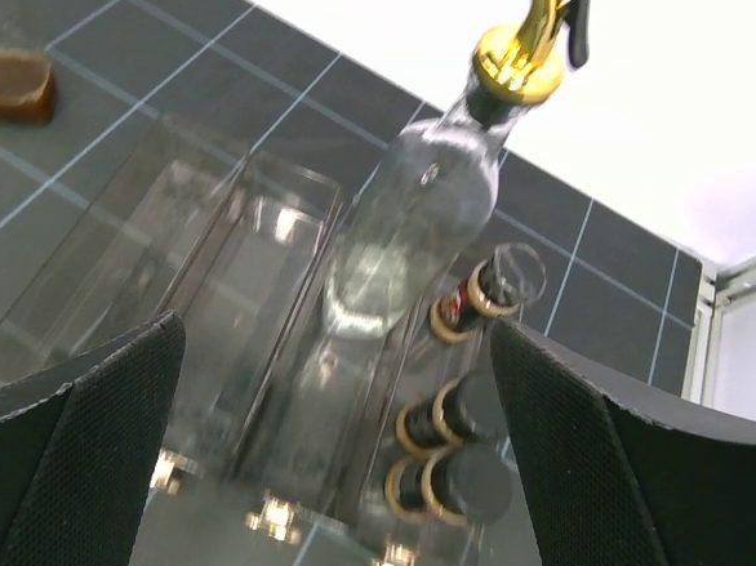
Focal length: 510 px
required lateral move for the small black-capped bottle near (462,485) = right
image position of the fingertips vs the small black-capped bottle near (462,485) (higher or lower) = higher
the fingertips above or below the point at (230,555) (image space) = above
